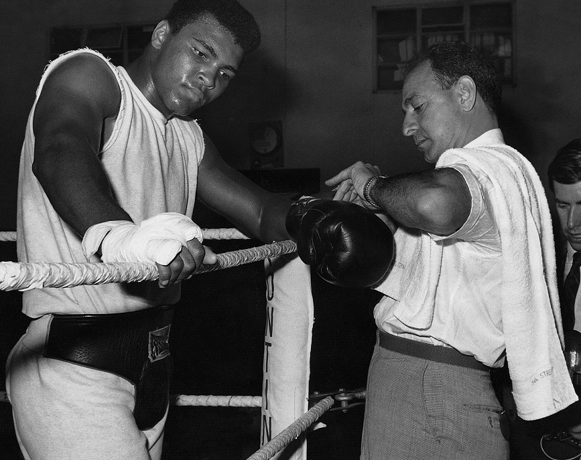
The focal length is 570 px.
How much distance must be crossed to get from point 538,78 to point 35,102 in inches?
183

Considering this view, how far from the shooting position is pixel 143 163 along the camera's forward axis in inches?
39.1

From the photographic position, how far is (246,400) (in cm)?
114

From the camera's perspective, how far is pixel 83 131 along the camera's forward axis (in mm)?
780

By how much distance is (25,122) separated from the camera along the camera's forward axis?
5.09 metres

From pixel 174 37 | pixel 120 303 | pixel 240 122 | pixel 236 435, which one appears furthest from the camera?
pixel 240 122

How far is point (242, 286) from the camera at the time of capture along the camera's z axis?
8.37ft

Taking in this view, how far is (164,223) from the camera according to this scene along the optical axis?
1.88 ft

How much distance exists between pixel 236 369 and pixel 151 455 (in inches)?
59.0

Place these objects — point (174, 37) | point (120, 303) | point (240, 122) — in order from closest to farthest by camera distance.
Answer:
point (120, 303) → point (174, 37) → point (240, 122)

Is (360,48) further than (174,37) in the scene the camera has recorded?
Yes

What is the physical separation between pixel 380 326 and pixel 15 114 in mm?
5041

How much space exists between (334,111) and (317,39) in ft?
1.86

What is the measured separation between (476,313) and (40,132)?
0.71m

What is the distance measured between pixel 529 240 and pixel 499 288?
10 cm

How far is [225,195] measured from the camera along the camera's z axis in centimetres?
126

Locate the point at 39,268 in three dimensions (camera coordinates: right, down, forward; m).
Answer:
(-0.19, 0.03, 0.43)

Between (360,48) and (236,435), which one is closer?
(236,435)

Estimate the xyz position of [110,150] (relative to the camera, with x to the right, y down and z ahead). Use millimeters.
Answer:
(-296, -132, 944)

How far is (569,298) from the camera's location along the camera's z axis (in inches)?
58.5

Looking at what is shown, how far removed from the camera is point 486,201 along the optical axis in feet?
2.68

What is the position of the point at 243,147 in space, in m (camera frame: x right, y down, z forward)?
(-0.35, -0.62, 4.26)

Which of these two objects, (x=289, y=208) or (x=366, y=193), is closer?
(x=366, y=193)
